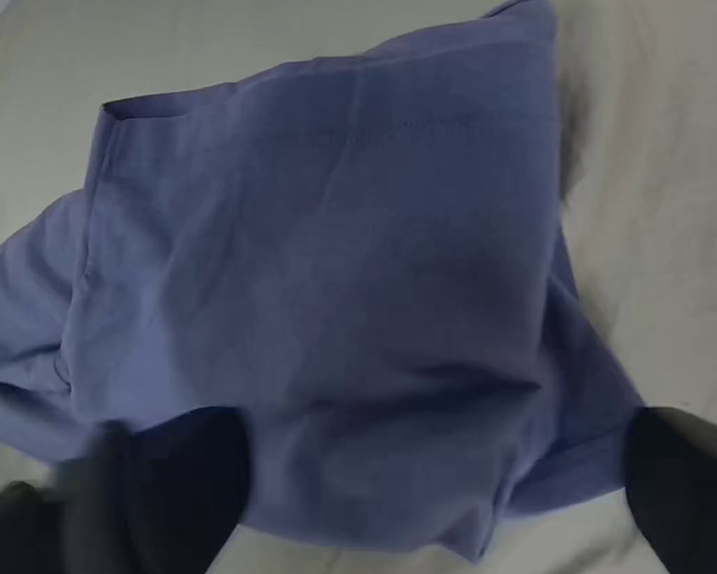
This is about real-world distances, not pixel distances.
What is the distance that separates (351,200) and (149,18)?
0.209 metres

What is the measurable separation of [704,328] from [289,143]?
200 mm

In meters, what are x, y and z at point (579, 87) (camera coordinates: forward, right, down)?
(0.116, 0.080, -0.073)

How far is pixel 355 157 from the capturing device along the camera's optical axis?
0.593ft

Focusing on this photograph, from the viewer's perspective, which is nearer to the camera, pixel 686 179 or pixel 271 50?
pixel 686 179

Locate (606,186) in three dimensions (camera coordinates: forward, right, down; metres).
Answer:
(0.112, 0.084, -0.033)

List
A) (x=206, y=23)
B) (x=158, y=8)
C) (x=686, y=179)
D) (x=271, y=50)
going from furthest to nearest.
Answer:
(x=158, y=8) → (x=206, y=23) → (x=271, y=50) → (x=686, y=179)

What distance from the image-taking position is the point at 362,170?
0.179 meters

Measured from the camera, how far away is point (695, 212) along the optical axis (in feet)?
0.326

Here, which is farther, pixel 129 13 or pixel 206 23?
pixel 129 13

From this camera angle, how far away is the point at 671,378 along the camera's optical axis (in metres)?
0.100

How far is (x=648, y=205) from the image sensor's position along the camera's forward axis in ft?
0.348

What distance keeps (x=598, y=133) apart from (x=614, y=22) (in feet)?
0.184

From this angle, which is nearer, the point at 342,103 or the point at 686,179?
the point at 686,179

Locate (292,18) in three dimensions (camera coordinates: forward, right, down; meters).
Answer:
(0.163, -0.038, -0.129)

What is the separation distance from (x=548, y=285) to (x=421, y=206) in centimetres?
6.4

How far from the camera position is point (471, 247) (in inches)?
6.27

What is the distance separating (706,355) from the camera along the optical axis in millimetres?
96

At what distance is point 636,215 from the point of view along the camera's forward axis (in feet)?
0.353

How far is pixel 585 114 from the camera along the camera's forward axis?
0.115 m

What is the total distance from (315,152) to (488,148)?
0.278ft

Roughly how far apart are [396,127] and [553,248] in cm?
9.1

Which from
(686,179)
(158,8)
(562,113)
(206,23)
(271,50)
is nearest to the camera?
(686,179)
